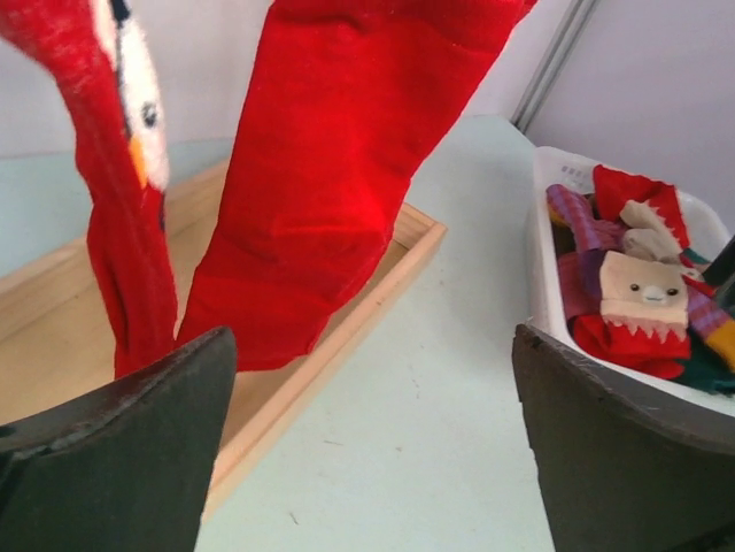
Tell me how far into the scene pixel (671, 280) sits, measured from the camera. (Unit: centimetres) Digits only.
46.5
Tell me how far into the scene pixel (276, 53) sits, measured from the camera. (Unit: centimetres) Digits only.
13.0
Tell me how far into the scene pixel (412, 44) sits, measured from the camera. (Unit: centimetres) Digits only.
12.9
Tell me how far into the scene pixel (271, 171) sits, measured from the camera. (Unit: centimetres) Digits only.
15.0
Tell me how far into the scene pixel (484, 355) sits, measured from the camera. (Unit: centimetres) Digits only.
51.4
